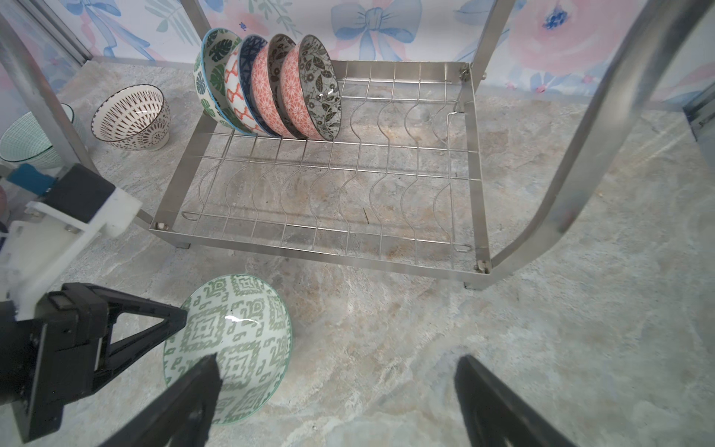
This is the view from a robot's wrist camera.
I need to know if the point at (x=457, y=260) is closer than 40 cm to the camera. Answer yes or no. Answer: yes
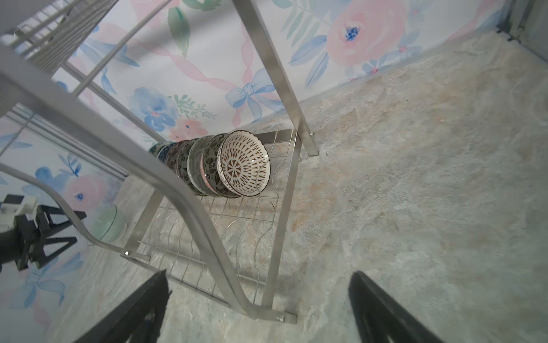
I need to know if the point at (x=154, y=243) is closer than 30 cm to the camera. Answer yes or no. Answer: no
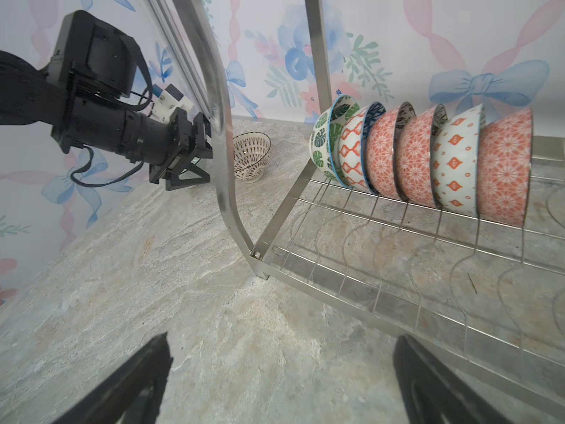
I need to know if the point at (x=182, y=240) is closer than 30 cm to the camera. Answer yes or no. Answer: no
